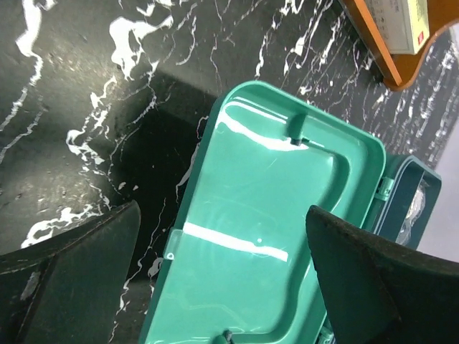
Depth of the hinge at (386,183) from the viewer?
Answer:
22.9 centimeters
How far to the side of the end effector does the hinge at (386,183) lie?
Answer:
Right: 13.4 centimeters
